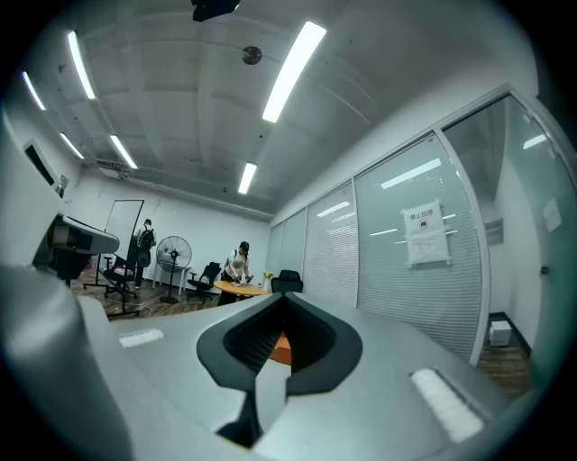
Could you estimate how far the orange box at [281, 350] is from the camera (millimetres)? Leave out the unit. 452
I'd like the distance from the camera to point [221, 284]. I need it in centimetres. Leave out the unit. 194.6
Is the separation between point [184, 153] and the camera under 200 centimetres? Nope.
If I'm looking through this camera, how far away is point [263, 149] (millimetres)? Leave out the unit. 2705
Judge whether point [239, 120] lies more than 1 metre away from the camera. Yep.
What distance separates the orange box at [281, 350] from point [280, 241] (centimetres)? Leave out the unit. 280.3
